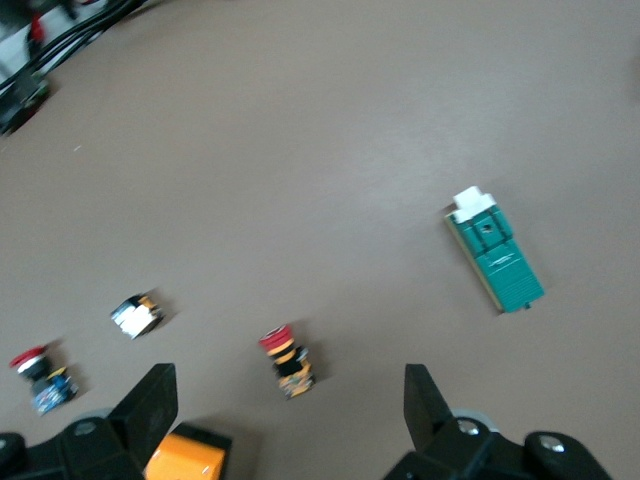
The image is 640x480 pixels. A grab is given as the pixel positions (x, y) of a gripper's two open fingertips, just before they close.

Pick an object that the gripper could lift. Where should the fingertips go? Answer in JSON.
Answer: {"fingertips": [[131, 291], [158, 333]]}

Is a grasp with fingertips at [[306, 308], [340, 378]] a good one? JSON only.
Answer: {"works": false, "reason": "misses"}

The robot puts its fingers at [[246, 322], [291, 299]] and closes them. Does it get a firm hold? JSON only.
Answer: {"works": false, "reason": "misses"}

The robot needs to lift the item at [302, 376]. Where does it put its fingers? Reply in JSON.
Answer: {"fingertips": [[270, 369], [315, 348]]}

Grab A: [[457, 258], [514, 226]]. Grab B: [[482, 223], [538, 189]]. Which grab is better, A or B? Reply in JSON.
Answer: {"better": "A", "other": "finger_hits_object"}

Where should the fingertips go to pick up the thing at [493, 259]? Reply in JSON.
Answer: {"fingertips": [[462, 263], [516, 233]]}

